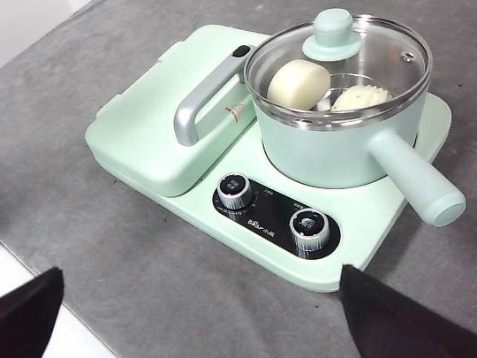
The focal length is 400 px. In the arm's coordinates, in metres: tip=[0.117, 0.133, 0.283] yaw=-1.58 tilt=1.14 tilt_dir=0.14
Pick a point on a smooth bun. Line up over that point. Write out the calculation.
Smooth bun: at (298, 82)
Going straight down, the gripper lands: below the image
Offset right in the image ~ 0.055 m
Offset up in the image ~ 0.279 m
Image right, in the arm's axes = (cos(yaw), sin(yaw)) = (cos(-1.58), sin(-1.58)) = (-0.009, -1.000)
Image up, in the arm's axes = (-sin(yaw), cos(yaw)) = (1.000, -0.009)
Move = offset right * image right + offset up * image up = 0.055 * (-0.009, -1.000) + 0.279 * (1.000, -0.009) = (0.279, -0.058) m
Goal = tip + move = (0.117, 0.133) + (0.279, -0.058) = (0.396, 0.075) m
Length of the move = sqrt(0.279**2 + (-0.058)**2) = 0.285 m
Lined up before the move (within 0.02 m)? 0.285 >= 0.02, so no
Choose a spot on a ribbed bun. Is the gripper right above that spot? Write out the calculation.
Ribbed bun: at (359, 99)
Going straight down, the gripper lands: below the image
Offset right in the image ~ 0.104 m
Offset up in the image ~ 0.238 m
Image right, in the arm's axes = (cos(yaw), sin(yaw)) = (cos(-1.58), sin(-1.58)) = (-0.009, -1.000)
Image up, in the arm's axes = (-sin(yaw), cos(yaw)) = (1.000, -0.009)
Move = offset right * image right + offset up * image up = 0.104 * (-0.009, -1.000) + 0.238 * (1.000, -0.009) = (0.237, -0.106) m
Goal = tip + move = (0.117, 0.133) + (0.237, -0.106) = (0.354, 0.027) m
Length of the move = sqrt(0.237**2 + (-0.106)**2) = 0.260 m
Lined up (within 0.02 m)? 0.260 >= 0.02, so no
